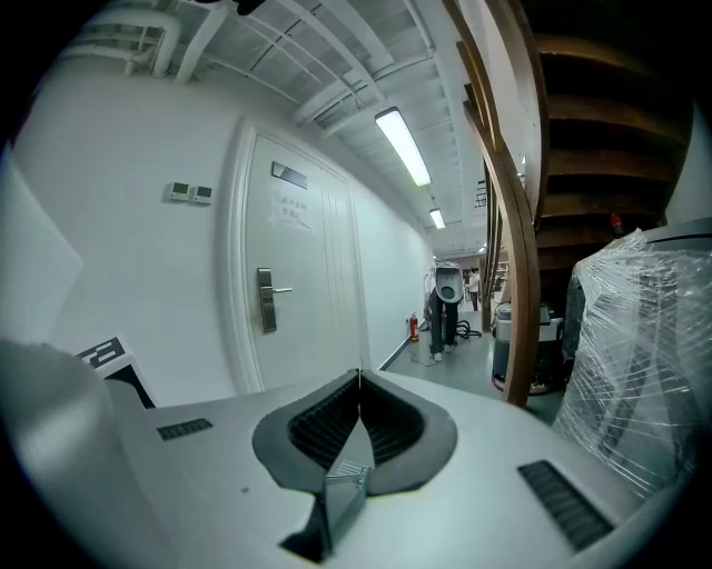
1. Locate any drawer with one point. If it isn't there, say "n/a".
n/a
2. Depth to the door notice at pixel column 295, row 211, please. If it isn't there, say "n/a".
116 cm
3. With the spot at pixel column 411, row 192 as zero, what's the depth of the spot at pixel column 454, row 248?
145 cm
